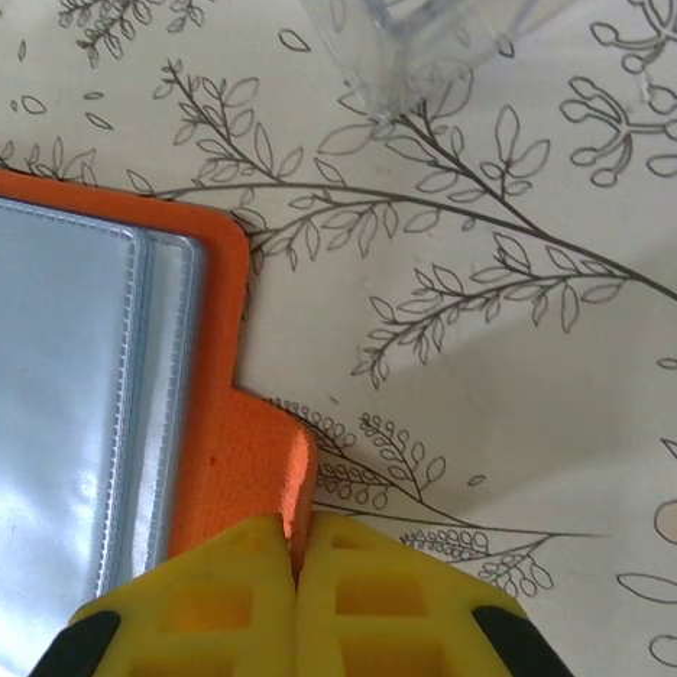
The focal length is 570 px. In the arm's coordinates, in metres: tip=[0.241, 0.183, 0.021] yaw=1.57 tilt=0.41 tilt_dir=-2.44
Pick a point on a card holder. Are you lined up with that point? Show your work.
Card holder: at (214, 420)
Where the gripper would land: (310, 517)
Error right in the picture ~ -0.017 m
Error up in the picture ~ 0.018 m
Picture right, in the arm's axes = (cos(yaw), sin(yaw)) = (cos(1.57), sin(1.57)) = (0.001, 1.000)
Picture up, in the arm's axes = (-sin(yaw), cos(yaw)) = (-1.000, 0.001)
Move = error right * picture right + error up * picture up = -0.017 * (0.001, 1.000) + 0.018 * (-1.000, 0.001) = (-0.018, -0.017) m
Goal = tip + move = (0.241, 0.183) + (-0.018, -0.017) = (0.223, 0.166) m
Distance to move = sqrt((-0.018)**2 + (-0.017)**2) = 0.025 m
Lined up (within 0.02 m)? 0.025 >= 0.02, so no
